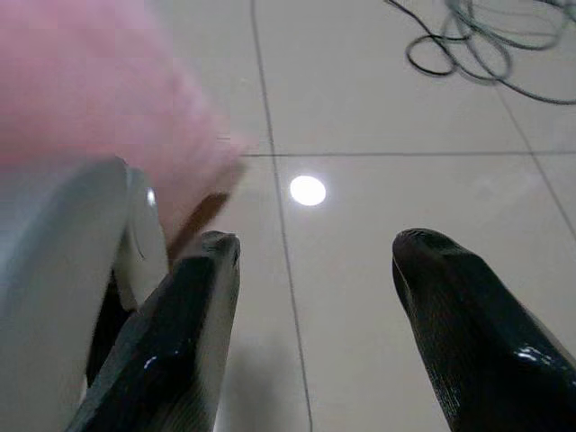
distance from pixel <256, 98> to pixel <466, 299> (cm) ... 71.0
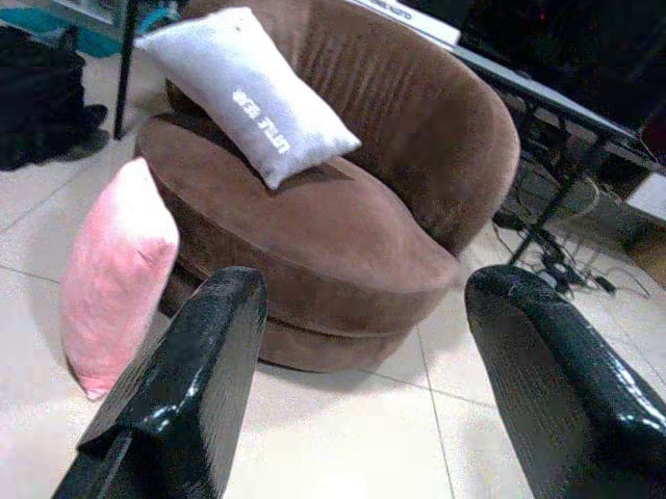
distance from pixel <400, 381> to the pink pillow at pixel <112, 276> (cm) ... 71.8
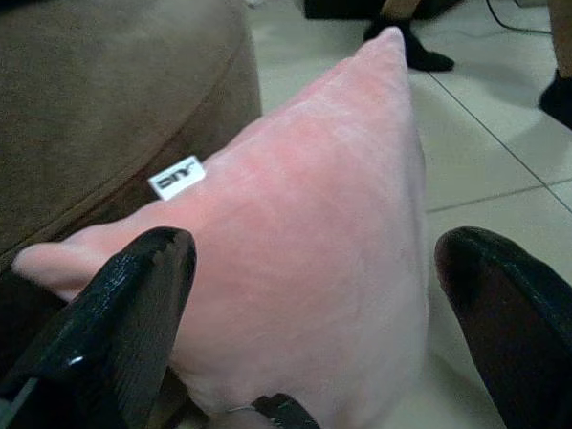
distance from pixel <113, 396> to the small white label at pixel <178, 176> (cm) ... 17.9
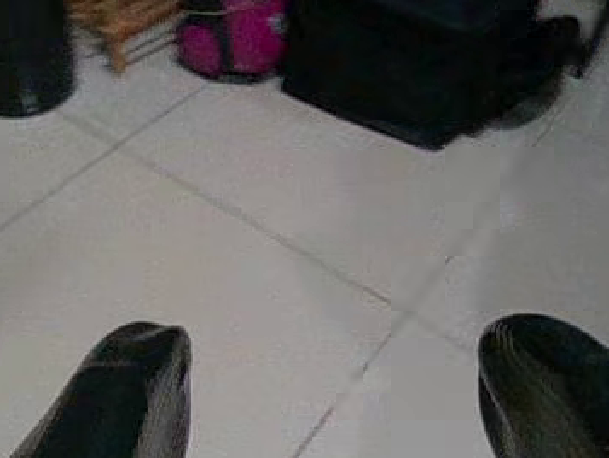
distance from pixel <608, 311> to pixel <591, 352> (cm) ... 98.9
